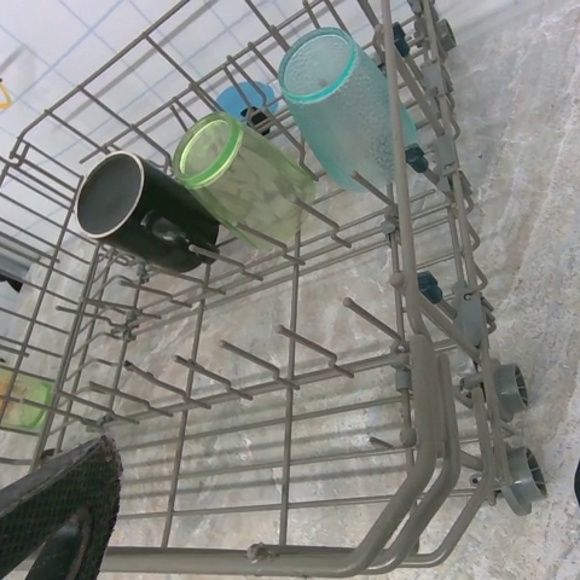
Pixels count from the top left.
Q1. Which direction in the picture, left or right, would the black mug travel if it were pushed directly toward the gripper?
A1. right

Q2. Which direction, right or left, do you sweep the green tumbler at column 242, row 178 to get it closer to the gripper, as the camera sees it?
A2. right

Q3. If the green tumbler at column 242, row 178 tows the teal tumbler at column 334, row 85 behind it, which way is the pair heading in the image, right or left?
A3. left

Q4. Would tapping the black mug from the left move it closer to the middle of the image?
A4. yes

